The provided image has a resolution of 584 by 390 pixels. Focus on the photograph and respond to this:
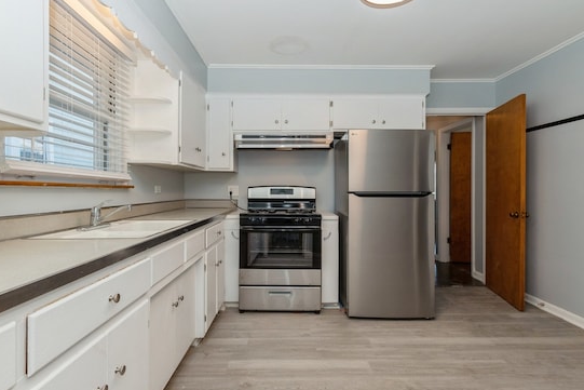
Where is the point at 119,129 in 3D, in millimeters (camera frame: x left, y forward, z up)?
(1188, 2053, 451)

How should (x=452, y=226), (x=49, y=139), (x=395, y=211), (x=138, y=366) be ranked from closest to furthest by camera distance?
(x=138, y=366)
(x=49, y=139)
(x=395, y=211)
(x=452, y=226)

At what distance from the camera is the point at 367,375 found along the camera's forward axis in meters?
1.87

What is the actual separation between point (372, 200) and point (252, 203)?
4.06 feet

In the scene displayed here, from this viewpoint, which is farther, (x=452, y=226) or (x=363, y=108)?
(x=452, y=226)

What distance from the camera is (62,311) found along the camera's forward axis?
774mm

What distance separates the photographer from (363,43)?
2667mm

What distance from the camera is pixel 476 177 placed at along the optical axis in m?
3.92

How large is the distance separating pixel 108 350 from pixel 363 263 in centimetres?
213

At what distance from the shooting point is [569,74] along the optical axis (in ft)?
8.97

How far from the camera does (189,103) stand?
2.48m

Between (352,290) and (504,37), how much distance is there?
98.5 inches

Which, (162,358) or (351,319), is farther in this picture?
(351,319)

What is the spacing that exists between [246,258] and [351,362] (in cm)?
122

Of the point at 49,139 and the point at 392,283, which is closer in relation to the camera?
the point at 49,139

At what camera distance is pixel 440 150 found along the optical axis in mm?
4845

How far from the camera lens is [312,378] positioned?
1824mm

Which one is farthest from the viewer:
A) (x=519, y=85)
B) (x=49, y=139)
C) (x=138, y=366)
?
(x=519, y=85)

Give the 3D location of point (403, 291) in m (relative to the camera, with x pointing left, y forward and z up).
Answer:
(-0.97, 2.71, -0.85)

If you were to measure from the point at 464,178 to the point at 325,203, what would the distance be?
2.65 metres

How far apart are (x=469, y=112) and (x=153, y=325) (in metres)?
3.79

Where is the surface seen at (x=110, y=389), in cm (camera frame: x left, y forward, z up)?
(61, 100, -65)

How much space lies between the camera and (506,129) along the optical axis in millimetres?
3062
